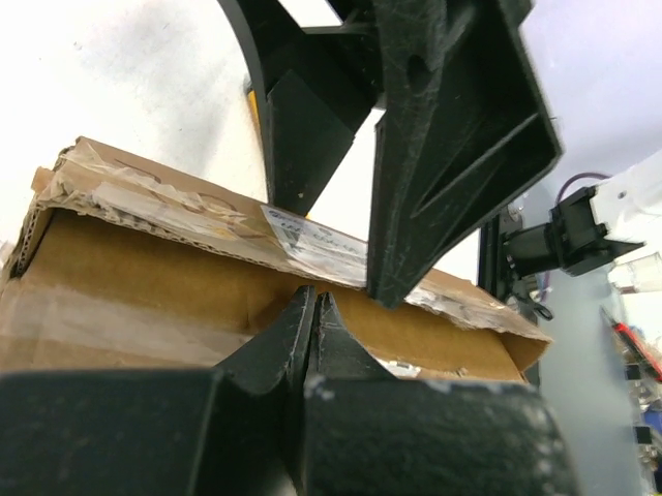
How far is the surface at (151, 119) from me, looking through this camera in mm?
260
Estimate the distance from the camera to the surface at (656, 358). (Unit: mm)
802
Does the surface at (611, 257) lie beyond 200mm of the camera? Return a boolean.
true
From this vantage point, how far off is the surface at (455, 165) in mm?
122
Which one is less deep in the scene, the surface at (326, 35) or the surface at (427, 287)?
surface at (326, 35)
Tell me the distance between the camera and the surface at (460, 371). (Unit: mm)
174
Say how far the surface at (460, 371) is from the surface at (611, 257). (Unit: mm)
400
